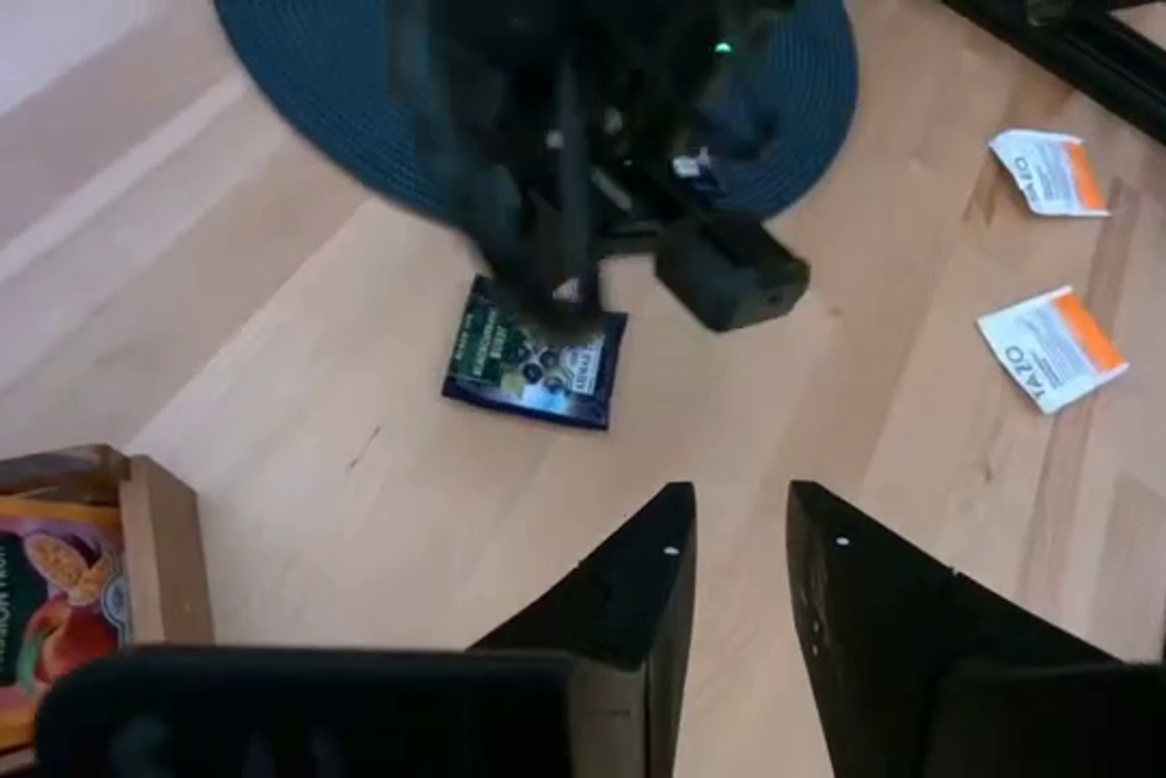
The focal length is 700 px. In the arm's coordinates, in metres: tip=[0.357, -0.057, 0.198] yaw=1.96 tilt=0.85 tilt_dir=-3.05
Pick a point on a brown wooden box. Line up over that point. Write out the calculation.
Brown wooden box: pixel (63, 567)
Where the gripper would land: (534, 649)
Error right in the image ≈ -0.150 m
Error up in the image ≈ 0.014 m
Image right, in the arm's axes = (cos(yaw), sin(yaw)) = (cos(1.96), sin(1.96)) = (-0.379, 0.925)
Image up, in the arm's axes = (-sin(yaw), cos(yaw)) = (-0.925, -0.379)
Move = error right · image right + error up · image up = -0.150 · (-0.379, 0.925) + 0.014 · (-0.925, -0.379) = (0.044, -0.144) m
Goal = tip + move = (0.357, -0.057) + (0.044, -0.144) = (0.401, -0.201) m
Length of the move = √(0.044² + (-0.144)²) = 0.151 m
Lined up to begin with (within 0.02 m)? 0.151 ≥ 0.02, so no
